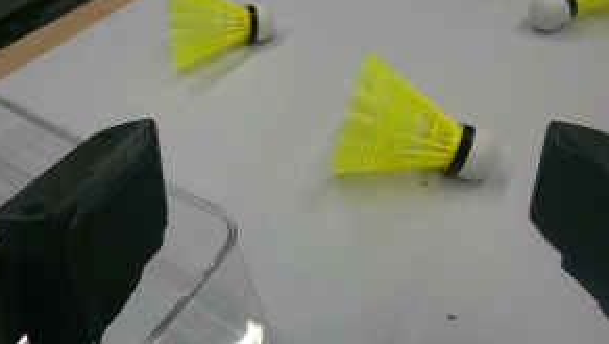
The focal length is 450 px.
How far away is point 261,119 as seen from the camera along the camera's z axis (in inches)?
11.33

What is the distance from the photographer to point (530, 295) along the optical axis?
0.601 ft

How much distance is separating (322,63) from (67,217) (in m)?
0.27

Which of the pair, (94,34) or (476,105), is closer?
(476,105)

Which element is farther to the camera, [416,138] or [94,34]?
[94,34]

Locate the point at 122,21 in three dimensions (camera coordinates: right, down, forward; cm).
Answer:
(-16.6, -13.7, 41.3)

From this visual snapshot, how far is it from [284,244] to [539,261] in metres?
0.11

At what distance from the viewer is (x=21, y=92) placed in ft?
1.15

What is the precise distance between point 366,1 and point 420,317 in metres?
0.29

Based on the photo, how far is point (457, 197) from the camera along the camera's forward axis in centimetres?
22.3

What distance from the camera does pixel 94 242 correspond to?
0.07m

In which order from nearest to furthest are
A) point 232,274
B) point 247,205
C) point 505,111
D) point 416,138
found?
point 232,274 → point 416,138 → point 247,205 → point 505,111

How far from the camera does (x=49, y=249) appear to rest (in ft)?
0.21

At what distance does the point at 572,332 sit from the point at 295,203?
13.4 cm

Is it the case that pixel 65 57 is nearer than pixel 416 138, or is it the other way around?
pixel 416 138

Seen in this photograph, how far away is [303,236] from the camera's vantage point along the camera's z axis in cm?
22.0

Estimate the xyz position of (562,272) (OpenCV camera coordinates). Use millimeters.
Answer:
(109, 42, 188)

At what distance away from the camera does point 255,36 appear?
0.34 metres

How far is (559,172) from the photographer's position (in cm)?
8.5

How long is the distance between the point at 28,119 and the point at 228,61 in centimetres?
17.7

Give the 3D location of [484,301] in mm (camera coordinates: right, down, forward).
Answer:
(74, 53, 184)

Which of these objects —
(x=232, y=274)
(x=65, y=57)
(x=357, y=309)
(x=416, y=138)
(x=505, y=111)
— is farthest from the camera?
(x=65, y=57)

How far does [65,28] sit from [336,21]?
0.907ft
